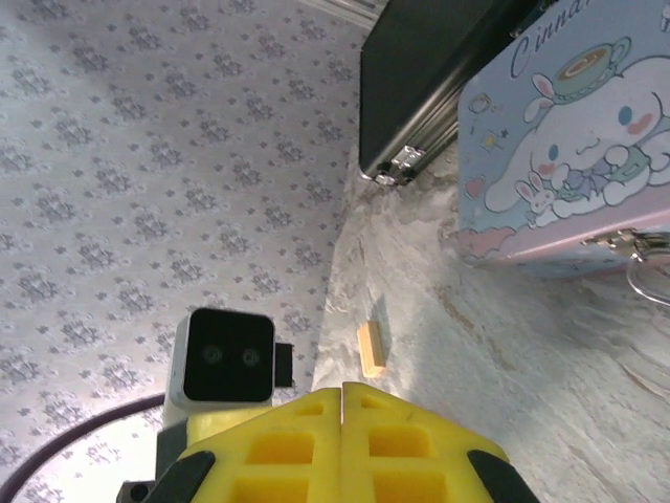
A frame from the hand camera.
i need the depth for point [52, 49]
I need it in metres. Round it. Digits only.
0.60
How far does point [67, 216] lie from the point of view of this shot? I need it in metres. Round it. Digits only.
0.60
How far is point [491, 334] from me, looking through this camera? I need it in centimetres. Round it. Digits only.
32
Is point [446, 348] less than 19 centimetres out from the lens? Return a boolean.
False
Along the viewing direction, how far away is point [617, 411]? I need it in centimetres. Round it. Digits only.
22
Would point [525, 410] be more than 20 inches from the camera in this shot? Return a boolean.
False
